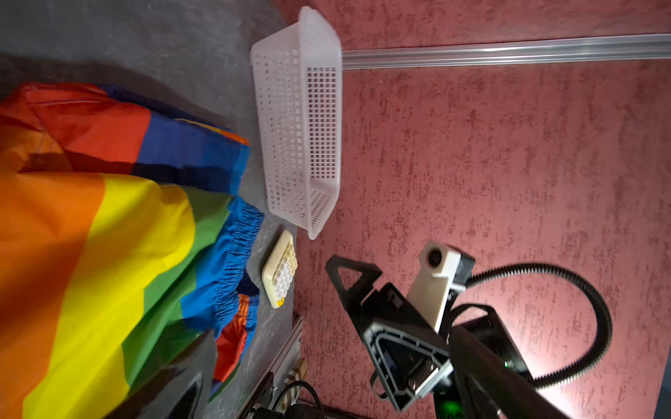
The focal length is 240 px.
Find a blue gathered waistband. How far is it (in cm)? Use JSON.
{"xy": [232, 261], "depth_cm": 27.2}
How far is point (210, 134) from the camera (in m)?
0.255
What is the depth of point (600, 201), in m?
0.565
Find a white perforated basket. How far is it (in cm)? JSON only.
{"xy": [301, 126], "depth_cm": 36.1}
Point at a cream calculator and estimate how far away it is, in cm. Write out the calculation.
Location: (280, 271)
Endpoints: (268, 297), (293, 236)
Size in the image = √((293 - 268)² + (297 - 236)²) = 66 px
Actual size ≈ 13.9 cm
Depth = focal length · actual size / size in the image = 240 · 13.9 / 66 = 50.5 cm
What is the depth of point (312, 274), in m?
0.745
